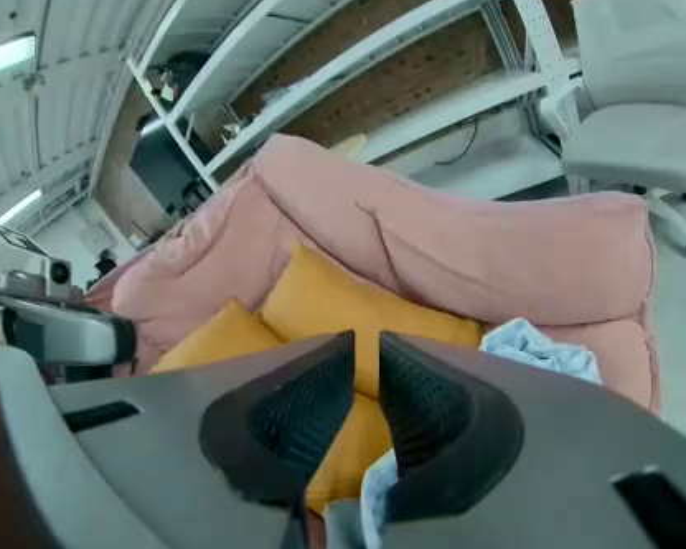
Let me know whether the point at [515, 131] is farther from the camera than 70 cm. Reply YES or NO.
YES
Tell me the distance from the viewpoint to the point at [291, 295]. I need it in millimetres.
408 mm
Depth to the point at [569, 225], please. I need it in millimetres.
238 mm
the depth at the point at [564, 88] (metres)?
0.560 m
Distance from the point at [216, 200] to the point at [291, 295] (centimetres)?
26.4 cm
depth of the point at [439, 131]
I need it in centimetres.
143.9 cm
